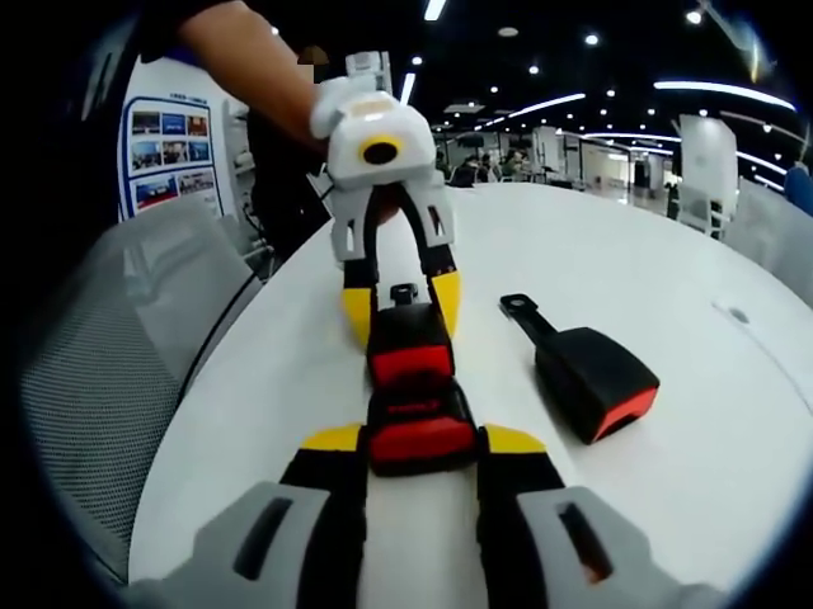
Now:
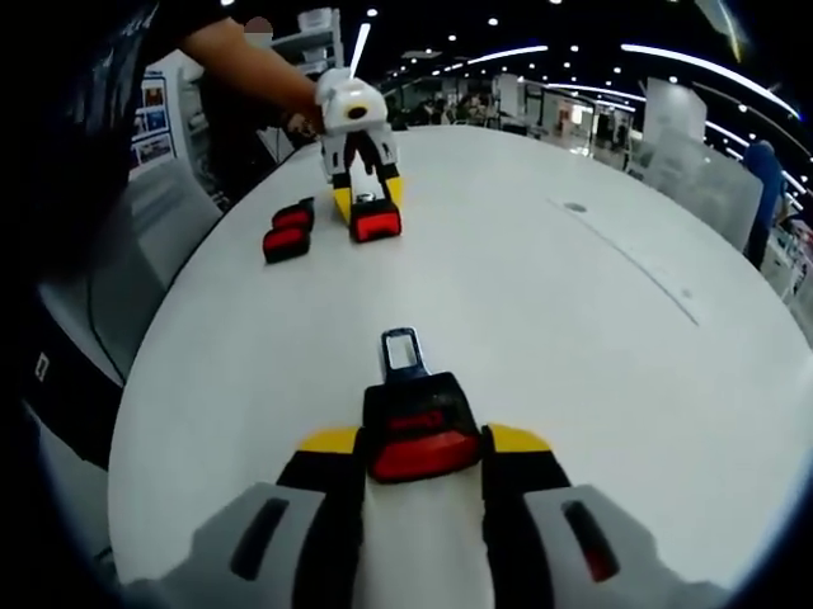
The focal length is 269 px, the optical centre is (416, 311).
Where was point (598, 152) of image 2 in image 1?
[637, 202]
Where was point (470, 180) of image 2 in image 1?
[623, 270]
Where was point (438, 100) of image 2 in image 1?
[483, 156]
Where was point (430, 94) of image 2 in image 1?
[473, 150]
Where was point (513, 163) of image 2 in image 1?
[630, 236]
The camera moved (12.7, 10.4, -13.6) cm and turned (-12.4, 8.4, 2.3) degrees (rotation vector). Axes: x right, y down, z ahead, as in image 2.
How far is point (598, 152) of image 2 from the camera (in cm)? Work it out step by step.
Match in image 1: (637, 202)
Lens distortion: too large to triangulate
Depth by eye ≈ 382.7 cm
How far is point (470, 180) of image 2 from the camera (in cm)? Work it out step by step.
Match in image 1: (623, 270)
Lens distortion: too large to triangulate
Depth by eye ≈ 41.8 cm
